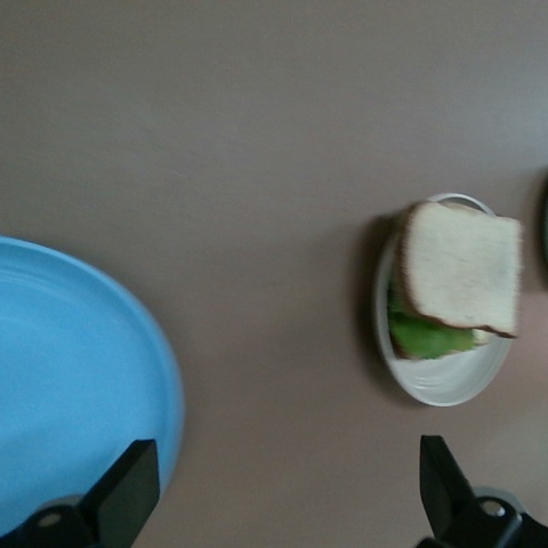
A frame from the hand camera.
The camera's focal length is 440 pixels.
> Range to the sandwich? Tell me briefly.
The distance between the lens and the sandwich is 364 mm.
> Is the sandwich leftward or rightward of the gripper? Tell me briefly.
To line up with the sandwich, the gripper must shift right.
